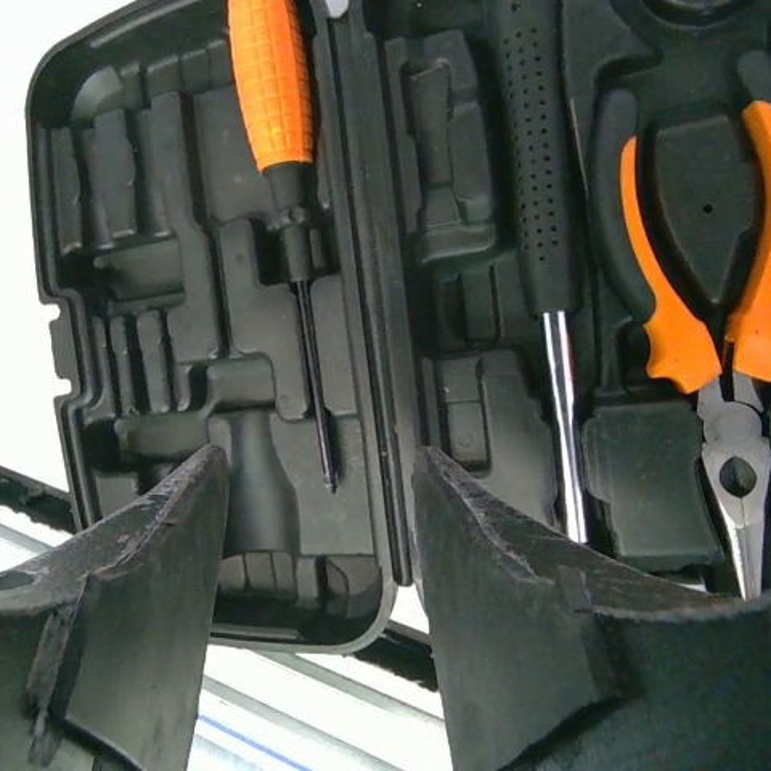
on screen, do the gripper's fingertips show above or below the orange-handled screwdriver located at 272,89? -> Below
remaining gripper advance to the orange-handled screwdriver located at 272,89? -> About 5.5 inches
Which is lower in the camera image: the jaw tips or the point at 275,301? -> The jaw tips
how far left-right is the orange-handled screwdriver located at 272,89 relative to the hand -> Left 0.7 inches
